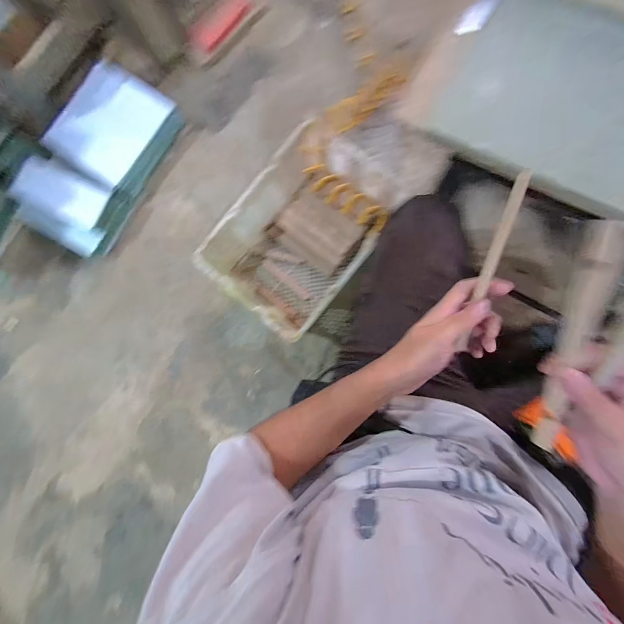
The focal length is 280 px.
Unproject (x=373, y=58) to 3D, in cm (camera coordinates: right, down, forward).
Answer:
(19.3, -80.4, 90.0)

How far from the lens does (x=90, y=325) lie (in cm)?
93.1

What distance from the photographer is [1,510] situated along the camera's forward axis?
899 mm

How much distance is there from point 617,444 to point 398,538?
0.200 meters

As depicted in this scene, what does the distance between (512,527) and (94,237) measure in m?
1.160

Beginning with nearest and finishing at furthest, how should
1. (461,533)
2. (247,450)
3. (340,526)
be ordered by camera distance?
1. (340,526)
2. (461,533)
3. (247,450)

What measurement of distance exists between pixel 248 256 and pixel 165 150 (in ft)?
1.560

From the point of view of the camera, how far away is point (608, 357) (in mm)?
240

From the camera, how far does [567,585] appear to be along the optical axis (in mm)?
241

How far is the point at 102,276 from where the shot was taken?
3.086ft

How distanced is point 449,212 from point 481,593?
399 millimetres

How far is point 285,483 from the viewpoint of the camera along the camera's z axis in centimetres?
32.2

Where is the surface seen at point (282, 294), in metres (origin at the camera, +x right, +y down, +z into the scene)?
(-0.090, -0.054, 0.879)

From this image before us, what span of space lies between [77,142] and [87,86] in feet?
0.561

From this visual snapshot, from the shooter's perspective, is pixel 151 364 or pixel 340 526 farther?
pixel 151 364

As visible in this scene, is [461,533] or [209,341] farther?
[209,341]

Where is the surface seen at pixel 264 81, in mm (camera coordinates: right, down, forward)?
(-157, -769, 947)

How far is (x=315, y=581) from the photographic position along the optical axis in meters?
0.167

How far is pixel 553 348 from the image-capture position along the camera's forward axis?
25.8 centimetres

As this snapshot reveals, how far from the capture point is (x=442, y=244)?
0.406 meters

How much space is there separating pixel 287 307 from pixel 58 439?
0.862 m

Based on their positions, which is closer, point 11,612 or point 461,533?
point 461,533

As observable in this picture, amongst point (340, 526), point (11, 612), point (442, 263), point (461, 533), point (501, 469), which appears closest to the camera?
point (340, 526)
